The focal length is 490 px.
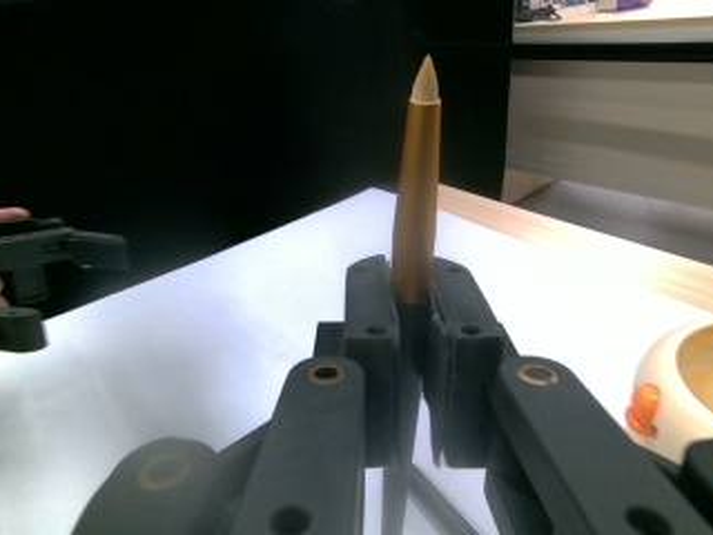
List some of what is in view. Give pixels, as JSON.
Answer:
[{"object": "slim stick", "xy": [415, 181]}]

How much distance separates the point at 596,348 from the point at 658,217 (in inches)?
66.83

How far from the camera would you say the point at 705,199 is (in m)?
1.315

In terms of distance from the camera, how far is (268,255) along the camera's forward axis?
1.840 feet

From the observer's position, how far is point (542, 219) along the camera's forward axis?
1.902 feet

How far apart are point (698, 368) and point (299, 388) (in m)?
0.245

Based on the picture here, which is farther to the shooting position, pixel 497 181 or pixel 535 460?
pixel 497 181

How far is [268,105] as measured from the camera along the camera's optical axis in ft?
3.439

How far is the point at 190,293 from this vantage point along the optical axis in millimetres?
511

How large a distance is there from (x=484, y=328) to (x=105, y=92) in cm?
95.3

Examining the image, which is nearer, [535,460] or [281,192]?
[535,460]

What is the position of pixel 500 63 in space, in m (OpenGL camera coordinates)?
(0.372, 0.527, -1.240)

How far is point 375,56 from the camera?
1.189 meters

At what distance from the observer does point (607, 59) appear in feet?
3.347

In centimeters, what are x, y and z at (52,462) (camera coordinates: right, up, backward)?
(-21.1, -13.6, -33.7)

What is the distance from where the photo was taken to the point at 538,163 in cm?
170.7

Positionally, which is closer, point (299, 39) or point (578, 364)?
point (578, 364)

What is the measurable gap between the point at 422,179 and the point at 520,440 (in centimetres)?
4.5
